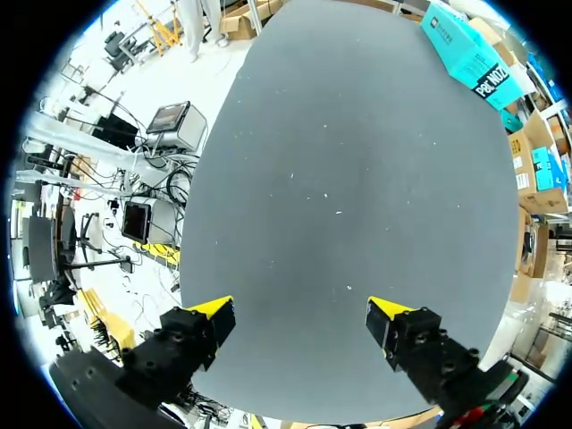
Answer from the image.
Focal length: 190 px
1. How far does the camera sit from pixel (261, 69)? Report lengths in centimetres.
24.6
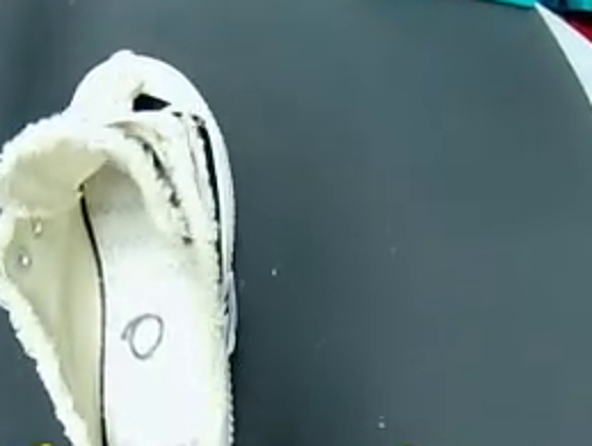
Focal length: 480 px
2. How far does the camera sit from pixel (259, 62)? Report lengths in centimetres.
34.8
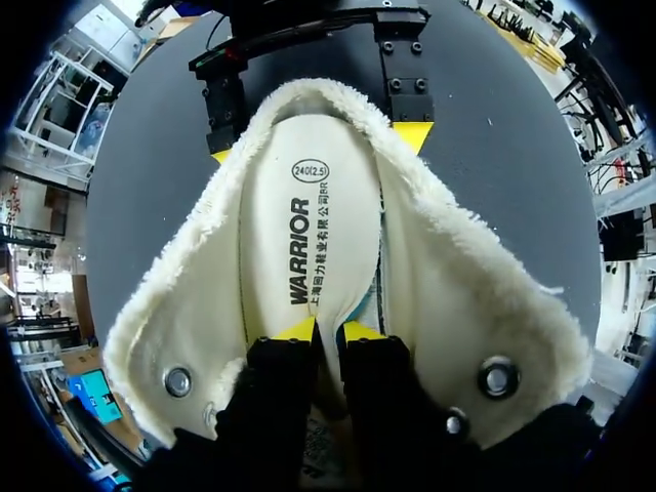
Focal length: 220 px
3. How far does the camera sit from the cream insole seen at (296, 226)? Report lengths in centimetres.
10.0
